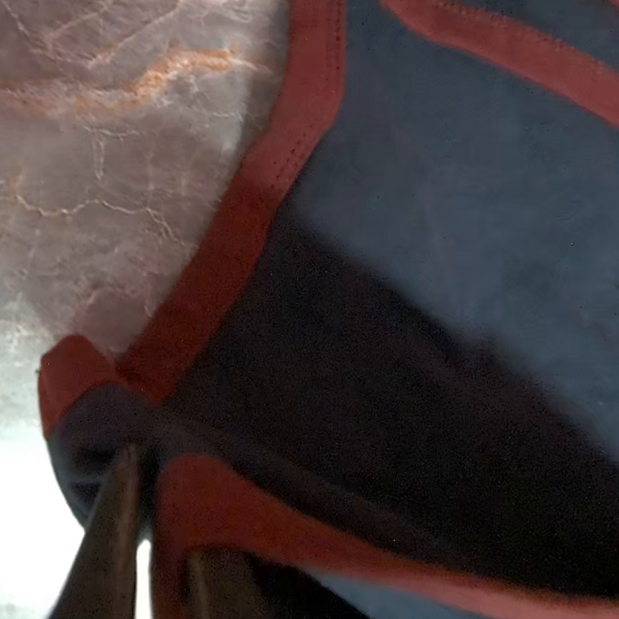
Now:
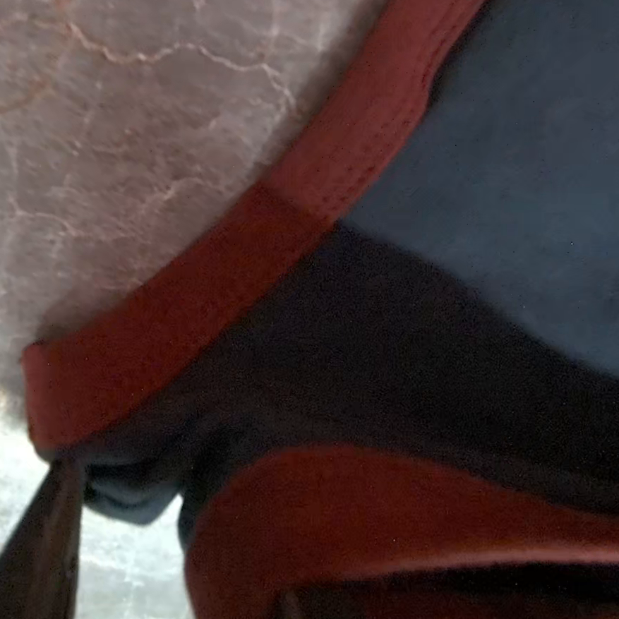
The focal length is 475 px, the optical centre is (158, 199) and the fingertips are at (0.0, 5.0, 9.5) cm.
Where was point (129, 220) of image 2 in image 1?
[64, 321]
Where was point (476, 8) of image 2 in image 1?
[292, 179]
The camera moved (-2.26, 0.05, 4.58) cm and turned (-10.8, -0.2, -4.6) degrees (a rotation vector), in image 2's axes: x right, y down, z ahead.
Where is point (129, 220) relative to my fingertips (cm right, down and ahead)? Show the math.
Same point in image 1: (64, 321)
Lens distortion: small
Corrected for the turn = (64, 321) rotated by (10.8, 0.2, 4.6) degrees = (63, 221)
Shift in x = 63 - 129 = -66 px
Pixels from centre = 63 - 158 = -95 px
Depth = (focal length * move right - pixels from centre * move ahead) / shift = (475 * (-2.26) - (-95) * 4.58) / (-66) = (-1073.5 - (-435.1)) / (-66) = -638.4 / (-66) = 9.7 cm
Right of the camera = (x - centre x) * depth / focal length = (129 - 158) * 9.7 / 475 = -0.6 cm
Down from the camera = (y - centre y) * depth / focal length = (220 - 199) * 9.7 / 475 = 0.4 cm
Offset = (right, down, depth) - fingertips = (-0.6, 0.4, 9.7) - (0.0, 5.0, 9.5) = (-0.6, -4.6, 0.2) cm
Is that point where the fingertips would close? no
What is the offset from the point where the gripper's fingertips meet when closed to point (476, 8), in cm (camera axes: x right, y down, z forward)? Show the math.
Same point in image 1: (292, 179)
Lens distortion: small
Corrected for the turn = (292, 179) rotated by (10.8, 0.2, 4.6) degrees = (302, 99)
Shift in x = 302 - 476 = -174 px
Pixels from centre = 302 - 158 = 144 px
Depth = (focal length * move right - pixels from centre * move ahead) / shift = (475 * (-2.26) - 144 * 4.58) / (-174) = (-1073.5 - 659.52) / (-174) = -1733.02 / (-174) = 10.0 cm
Right of the camera ≈ 6.7 cm
Down from the camera ≈ -3.7 cm
Offset = (right, down, depth) - fingertips = (6.7, -3.7, 10.0) - (0.0, 5.0, 9.5) = (6.7, -8.7, 0.5) cm
Is that point where the fingertips would close? no
